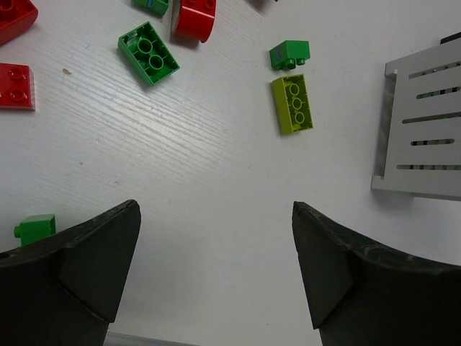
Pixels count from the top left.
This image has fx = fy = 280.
1. In order to align with the small green brick at pixel (35, 228), should the arm translate left or right?
A. right
B. left
B
2. What's the distance to the small green brick at pixel (35, 228) from the camera position?
A. 424 millimetres
B. 105 millimetres
C. 52 millimetres
D. 211 millimetres
D
